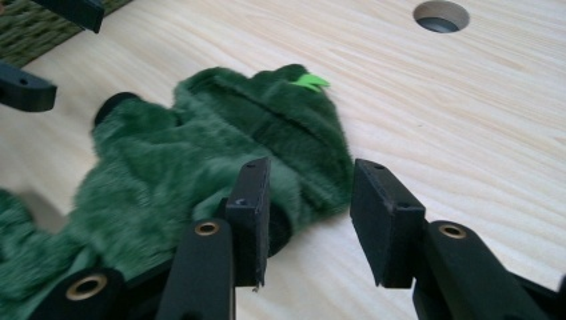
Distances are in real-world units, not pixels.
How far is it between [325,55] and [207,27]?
126mm

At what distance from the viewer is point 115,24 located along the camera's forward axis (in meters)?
0.308

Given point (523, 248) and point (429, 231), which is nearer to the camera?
point (429, 231)

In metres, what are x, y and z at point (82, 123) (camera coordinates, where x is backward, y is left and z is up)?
(-0.242, 0.168, 0.031)

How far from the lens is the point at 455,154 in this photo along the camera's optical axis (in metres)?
0.198

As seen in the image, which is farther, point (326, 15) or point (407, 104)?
point (326, 15)

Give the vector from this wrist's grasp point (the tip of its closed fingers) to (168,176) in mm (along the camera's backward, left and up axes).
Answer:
(-37, 67, -2)

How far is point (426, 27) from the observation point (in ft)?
0.885

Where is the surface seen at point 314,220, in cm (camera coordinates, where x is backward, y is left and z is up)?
(-17.9, -2.0, -3.8)

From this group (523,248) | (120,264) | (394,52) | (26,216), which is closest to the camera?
(120,264)

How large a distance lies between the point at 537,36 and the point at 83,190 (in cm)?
36.1

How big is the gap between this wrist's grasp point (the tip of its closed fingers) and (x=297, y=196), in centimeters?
4.0

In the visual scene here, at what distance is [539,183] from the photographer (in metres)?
0.184

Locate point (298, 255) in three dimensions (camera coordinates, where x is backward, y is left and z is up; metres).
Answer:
(-0.174, -0.009, -0.057)

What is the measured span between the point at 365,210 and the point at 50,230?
216mm

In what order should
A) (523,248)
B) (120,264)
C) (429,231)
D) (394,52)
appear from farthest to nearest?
(394,52), (523,248), (120,264), (429,231)

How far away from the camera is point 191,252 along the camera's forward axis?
62mm

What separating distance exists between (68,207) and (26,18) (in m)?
0.197

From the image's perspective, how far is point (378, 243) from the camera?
0.078 m

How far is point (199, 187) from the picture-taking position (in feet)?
0.463

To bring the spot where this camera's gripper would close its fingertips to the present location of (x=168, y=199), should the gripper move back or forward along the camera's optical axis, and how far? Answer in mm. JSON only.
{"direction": "forward", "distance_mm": 33}

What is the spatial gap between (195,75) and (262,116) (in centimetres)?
7.7

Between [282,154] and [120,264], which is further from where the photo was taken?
[282,154]

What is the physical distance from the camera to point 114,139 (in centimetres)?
18.9

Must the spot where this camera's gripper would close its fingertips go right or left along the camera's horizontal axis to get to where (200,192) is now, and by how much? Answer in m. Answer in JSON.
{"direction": "left", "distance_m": 0.049}

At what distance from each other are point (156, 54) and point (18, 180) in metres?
0.154

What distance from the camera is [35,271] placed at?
16.3cm
